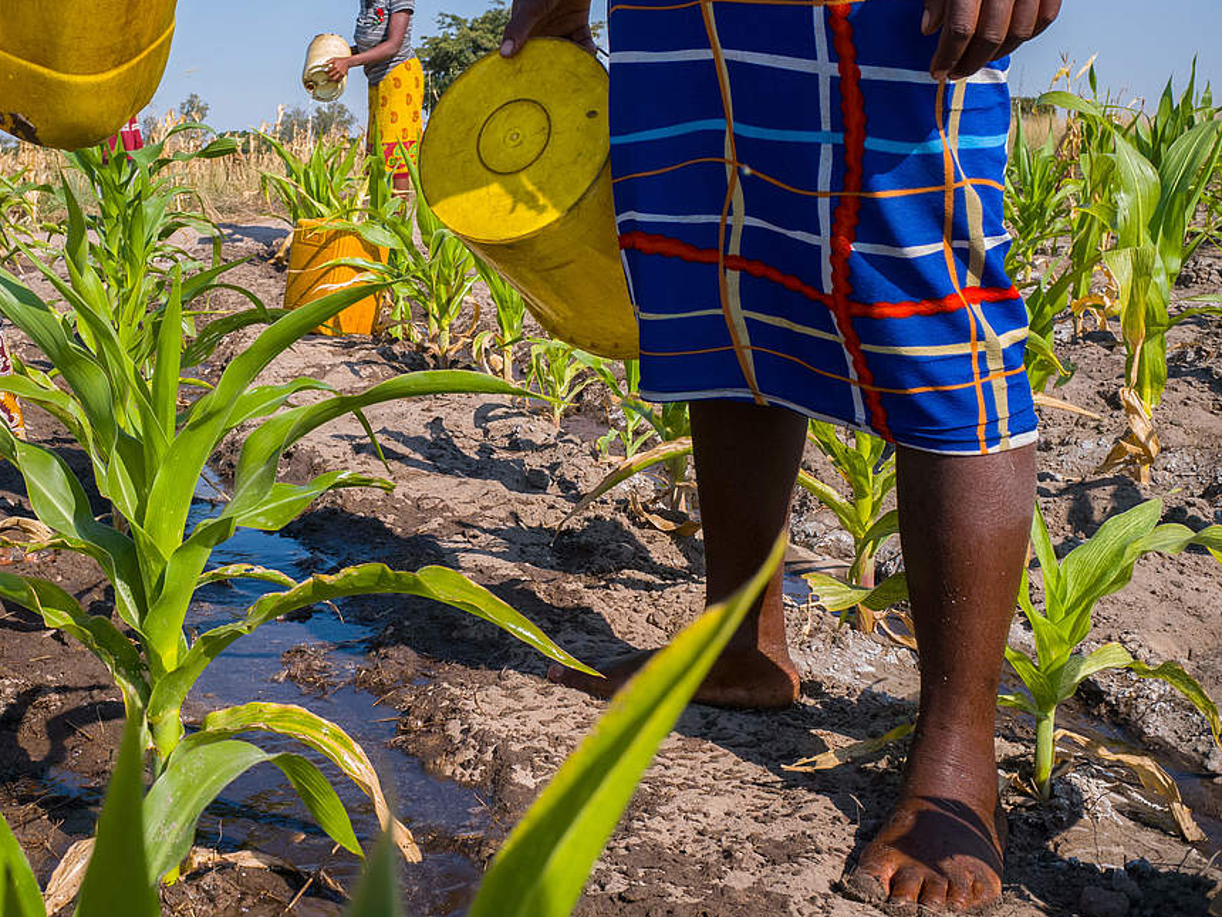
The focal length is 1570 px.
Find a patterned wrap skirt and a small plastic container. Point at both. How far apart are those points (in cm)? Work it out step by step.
Patterned wrap skirt: at (816, 128), depth ≈ 134.5 cm
Small plastic container: at (536, 186), depth ≈ 163.1 cm
Offset in the image plane ≈ 21.2 cm
Depth offset = 163.1 - 134.5 = 28.6 cm
Distance = sqrt(offset in the image plane^2 + depth offset^2) = sqrt(21.2^2 + 28.6^2) = 35.6 cm
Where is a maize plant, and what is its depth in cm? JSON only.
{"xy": [168, 525], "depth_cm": 138.4}
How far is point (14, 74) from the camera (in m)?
1.632
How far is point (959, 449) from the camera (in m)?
1.316
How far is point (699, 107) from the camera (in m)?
1.458
